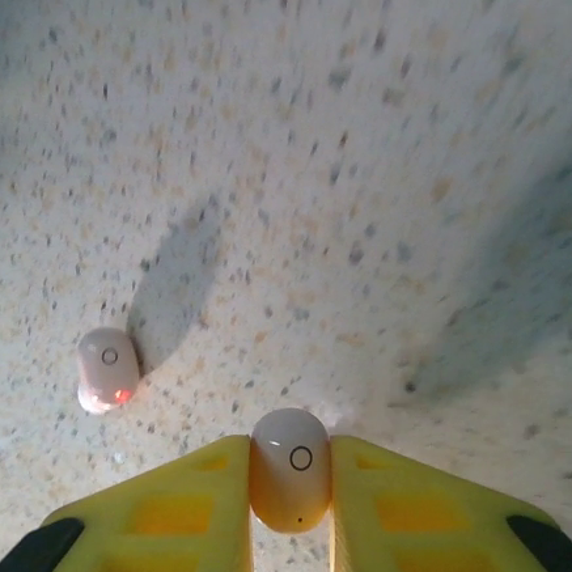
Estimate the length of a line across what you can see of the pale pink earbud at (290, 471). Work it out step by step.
Physical size ~ 2.1 cm
Edges: (290, 409), (290, 533)
Apparent size = 533 - 409 = 124 px
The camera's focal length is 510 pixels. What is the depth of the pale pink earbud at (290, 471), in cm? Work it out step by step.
Distance from the camera = focal length * physical size / apparent size = 510 * 2.1 / 124 = 8.6 cm
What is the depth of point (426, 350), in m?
0.095
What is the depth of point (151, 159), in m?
0.131
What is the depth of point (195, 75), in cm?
11.9
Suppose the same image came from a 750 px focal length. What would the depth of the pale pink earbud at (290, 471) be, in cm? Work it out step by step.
Distance from the camera = focal length * physical size / apparent size = 750 * 2.1 / 124 = 12.7 cm
